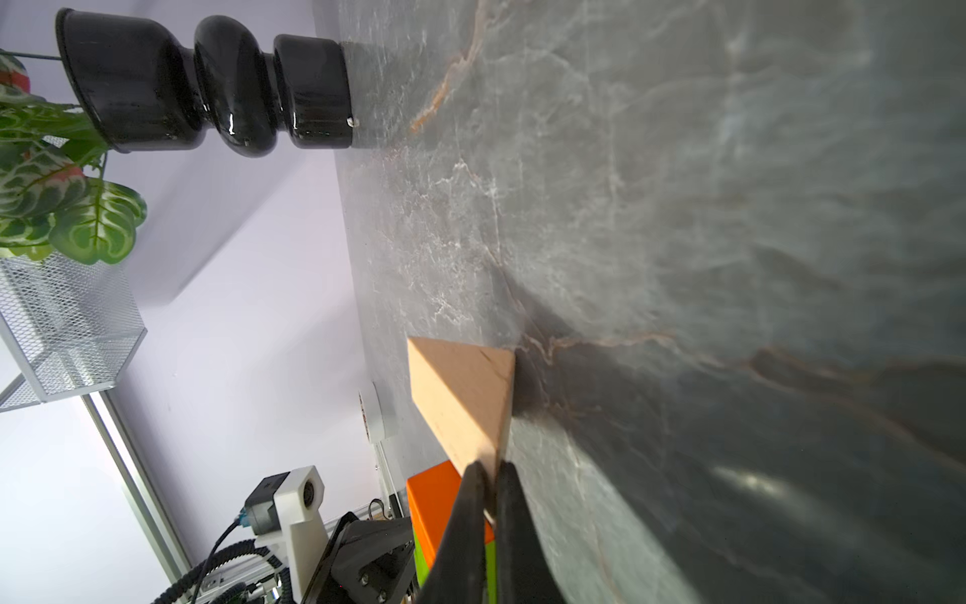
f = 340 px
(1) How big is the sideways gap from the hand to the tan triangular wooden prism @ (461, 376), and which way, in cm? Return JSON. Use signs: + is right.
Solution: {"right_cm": -0.8}
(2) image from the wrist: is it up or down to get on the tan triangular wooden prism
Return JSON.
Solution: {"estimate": "up"}
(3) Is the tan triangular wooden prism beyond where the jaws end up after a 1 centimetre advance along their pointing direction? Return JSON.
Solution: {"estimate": true}
